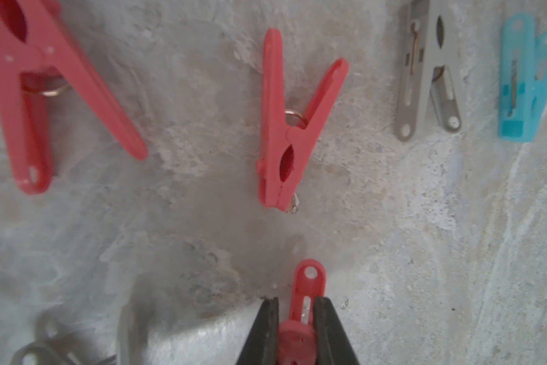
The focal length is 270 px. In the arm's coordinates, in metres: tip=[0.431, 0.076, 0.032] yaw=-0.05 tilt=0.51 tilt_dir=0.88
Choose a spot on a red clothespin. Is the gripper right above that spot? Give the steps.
Red clothespin: at (310, 277)
Spot straight below the gripper: (295, 306)
Error right in the image ≈ 0.009 m
Error up in the image ≈ 0.004 m
Image right, in the arm's axes = (cos(yaw), sin(yaw)) = (cos(-0.05), sin(-0.05)) = (0.999, -0.050)
Image up, in the arm's axes = (-sin(yaw), cos(yaw)) = (0.050, 0.999)
Move = error right · image right + error up · image up = 0.009 · (0.999, -0.050) + 0.004 · (0.050, 0.999) = (0.009, 0.004) m
Target = tip + move = (0.431, 0.076) + (0.009, 0.004) = (0.440, 0.080) m
Distance to move = √(0.009² + 0.004²) = 0.010 m
Lined up (within 0.02 m)? 0.010 < 0.02, so yes
